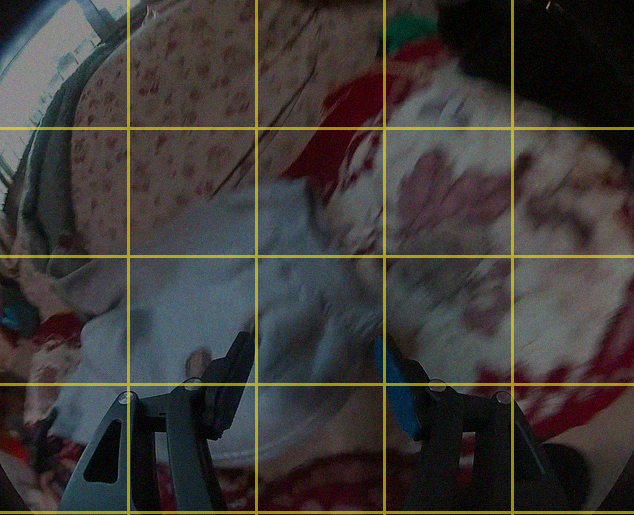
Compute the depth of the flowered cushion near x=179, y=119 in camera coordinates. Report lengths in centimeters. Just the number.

36.5

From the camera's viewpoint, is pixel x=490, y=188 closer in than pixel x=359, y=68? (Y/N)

Y

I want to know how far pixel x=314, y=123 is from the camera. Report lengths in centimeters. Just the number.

37.2

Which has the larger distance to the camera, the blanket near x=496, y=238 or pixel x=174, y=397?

blanket near x=496, y=238

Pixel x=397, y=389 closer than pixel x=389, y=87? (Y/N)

Y

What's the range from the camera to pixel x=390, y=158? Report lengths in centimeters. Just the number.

24.0

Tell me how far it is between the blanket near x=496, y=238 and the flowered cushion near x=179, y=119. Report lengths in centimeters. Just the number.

54.5

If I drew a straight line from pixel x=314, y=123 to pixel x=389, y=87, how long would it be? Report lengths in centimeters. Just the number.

16.6

